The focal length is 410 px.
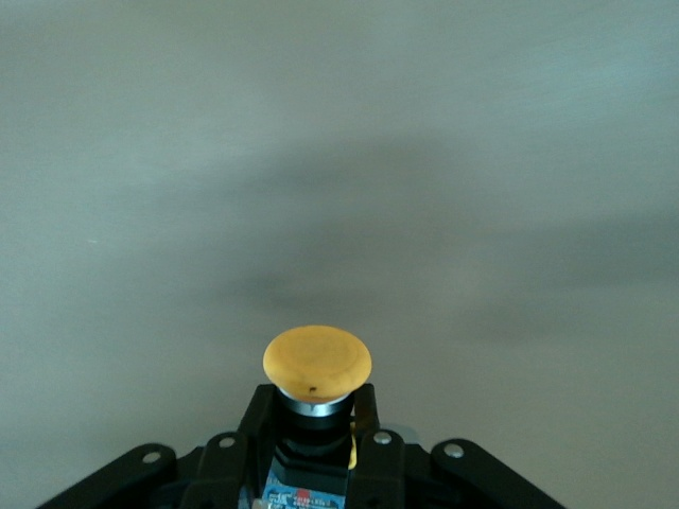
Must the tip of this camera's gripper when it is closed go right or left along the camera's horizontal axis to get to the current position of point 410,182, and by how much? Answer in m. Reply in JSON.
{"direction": "right", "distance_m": 0.057}

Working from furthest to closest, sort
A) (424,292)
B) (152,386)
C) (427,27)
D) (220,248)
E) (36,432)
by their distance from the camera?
(36,432) → (152,386) → (220,248) → (424,292) → (427,27)

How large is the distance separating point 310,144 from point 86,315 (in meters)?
0.270

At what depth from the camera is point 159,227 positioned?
333mm

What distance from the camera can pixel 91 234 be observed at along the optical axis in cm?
35.0

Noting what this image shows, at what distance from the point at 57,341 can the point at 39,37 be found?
26.9cm

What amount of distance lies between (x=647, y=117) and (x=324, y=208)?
20.6 cm

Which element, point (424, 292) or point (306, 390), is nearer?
point (306, 390)

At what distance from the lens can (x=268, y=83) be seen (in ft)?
0.916

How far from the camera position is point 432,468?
10.9cm

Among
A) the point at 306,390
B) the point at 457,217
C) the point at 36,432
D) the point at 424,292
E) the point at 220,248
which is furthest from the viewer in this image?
the point at 36,432

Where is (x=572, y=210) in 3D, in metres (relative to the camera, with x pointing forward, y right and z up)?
(0.261, 0.147, 0.029)

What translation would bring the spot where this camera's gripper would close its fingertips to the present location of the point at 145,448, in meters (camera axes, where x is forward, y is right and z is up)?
(-0.054, -0.042, 0.008)

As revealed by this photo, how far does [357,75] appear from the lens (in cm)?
26.5

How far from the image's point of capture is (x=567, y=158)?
0.253 m

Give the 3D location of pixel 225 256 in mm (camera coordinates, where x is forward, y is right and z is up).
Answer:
(327, -93, 0)

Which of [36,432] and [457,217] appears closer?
[457,217]

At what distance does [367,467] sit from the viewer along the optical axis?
102 mm

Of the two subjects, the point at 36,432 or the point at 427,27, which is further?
the point at 36,432

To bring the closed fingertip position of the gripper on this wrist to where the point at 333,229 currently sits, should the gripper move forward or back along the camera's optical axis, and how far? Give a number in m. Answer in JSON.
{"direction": "forward", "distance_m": 0.136}

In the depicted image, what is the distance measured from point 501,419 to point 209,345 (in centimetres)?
24.7

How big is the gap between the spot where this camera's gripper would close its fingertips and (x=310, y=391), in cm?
2.6

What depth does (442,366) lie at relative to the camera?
1.028 ft

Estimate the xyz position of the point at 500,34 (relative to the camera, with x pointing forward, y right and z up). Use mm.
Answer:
(241, 94, 131)

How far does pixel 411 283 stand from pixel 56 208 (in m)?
0.307

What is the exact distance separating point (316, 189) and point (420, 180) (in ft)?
0.240

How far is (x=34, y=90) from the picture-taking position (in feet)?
1.058
